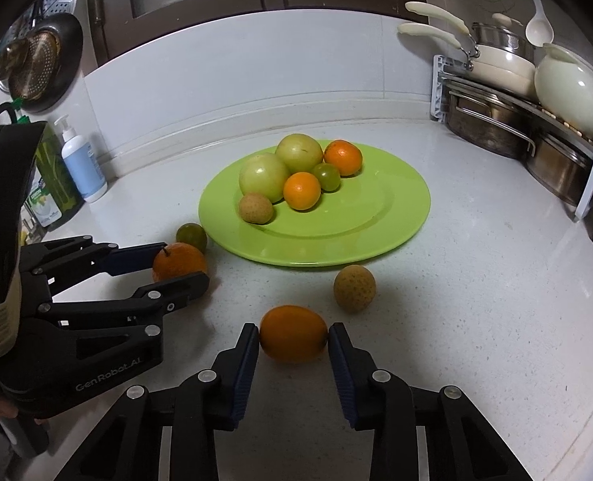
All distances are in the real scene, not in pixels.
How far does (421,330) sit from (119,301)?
166mm

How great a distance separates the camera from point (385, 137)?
0.37m

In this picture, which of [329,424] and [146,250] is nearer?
[329,424]

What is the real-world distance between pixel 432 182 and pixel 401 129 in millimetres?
212

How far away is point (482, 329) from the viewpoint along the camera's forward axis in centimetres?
11.8

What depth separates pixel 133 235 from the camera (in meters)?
0.24

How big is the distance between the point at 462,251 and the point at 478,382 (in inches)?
4.27

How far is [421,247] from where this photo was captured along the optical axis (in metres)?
0.18

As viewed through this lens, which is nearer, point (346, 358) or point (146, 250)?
point (346, 358)

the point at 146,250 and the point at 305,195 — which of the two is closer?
the point at 146,250

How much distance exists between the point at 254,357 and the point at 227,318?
59 millimetres

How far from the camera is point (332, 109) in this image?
43.1cm

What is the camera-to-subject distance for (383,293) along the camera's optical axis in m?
0.15

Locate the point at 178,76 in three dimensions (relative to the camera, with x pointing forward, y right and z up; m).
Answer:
(0.333, -0.207, 0.303)

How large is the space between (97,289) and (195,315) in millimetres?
128

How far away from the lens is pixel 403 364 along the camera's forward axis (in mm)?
114

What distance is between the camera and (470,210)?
20.9cm

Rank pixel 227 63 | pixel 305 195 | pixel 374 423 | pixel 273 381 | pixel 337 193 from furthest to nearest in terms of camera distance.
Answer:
pixel 227 63 → pixel 337 193 → pixel 305 195 → pixel 273 381 → pixel 374 423

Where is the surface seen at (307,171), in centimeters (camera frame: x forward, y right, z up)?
(24.3, 1.2, 7.1)

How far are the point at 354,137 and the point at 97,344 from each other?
40.4 cm

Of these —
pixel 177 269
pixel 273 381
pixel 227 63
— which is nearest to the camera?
pixel 273 381

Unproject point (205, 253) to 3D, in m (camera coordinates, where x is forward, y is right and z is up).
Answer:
(0.196, -0.076, -0.010)

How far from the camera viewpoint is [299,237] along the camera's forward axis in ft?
0.61
